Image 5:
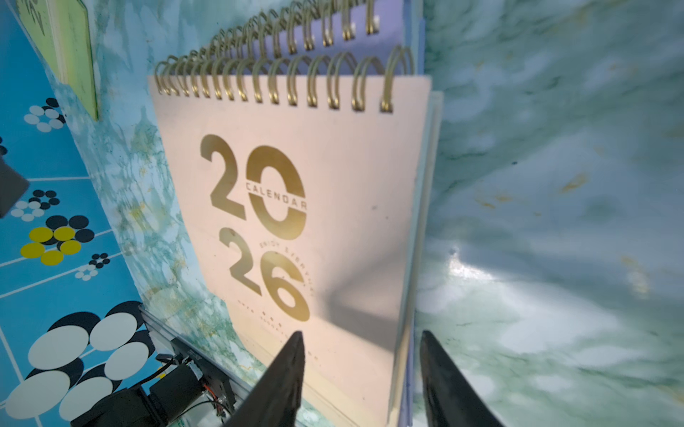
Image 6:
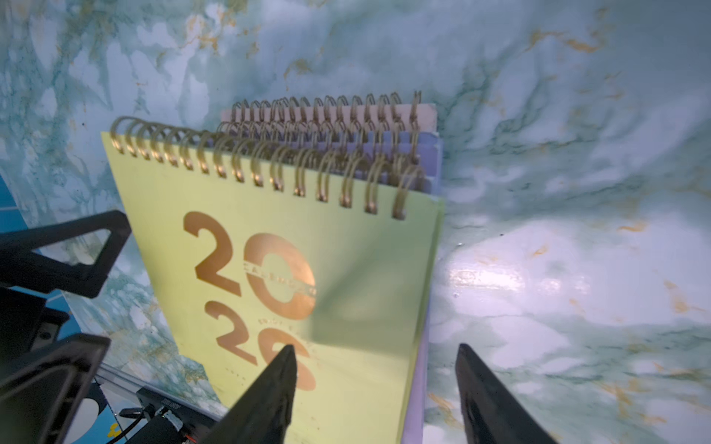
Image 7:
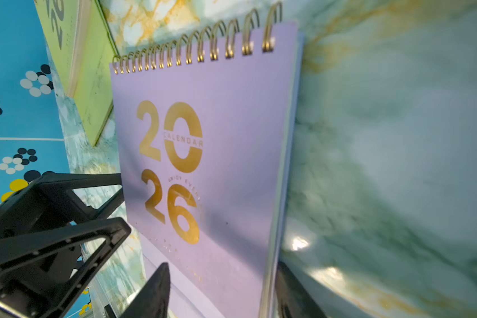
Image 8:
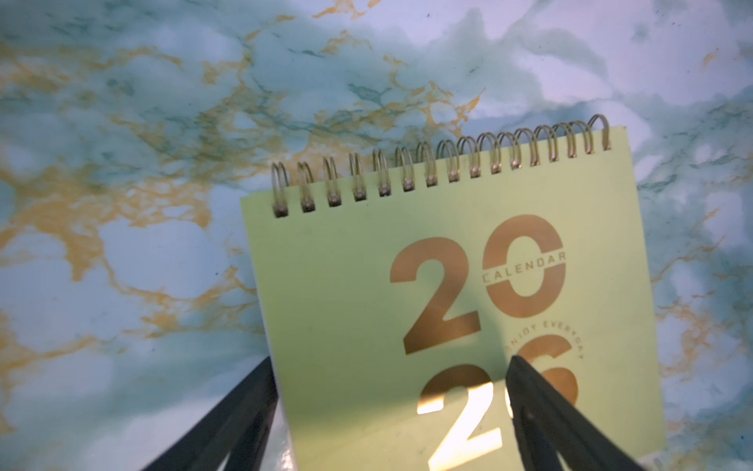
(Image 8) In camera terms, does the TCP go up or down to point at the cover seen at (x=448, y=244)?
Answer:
Up, in its own frame.
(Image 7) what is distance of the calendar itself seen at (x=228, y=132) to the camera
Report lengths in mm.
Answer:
Maybe 83 millimeters.
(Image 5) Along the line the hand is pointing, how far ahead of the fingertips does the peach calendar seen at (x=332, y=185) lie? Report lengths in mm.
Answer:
Approx. 9 millimeters.
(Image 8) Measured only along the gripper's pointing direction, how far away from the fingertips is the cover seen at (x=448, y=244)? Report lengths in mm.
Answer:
Roughly 22 millimeters ahead of the tips.
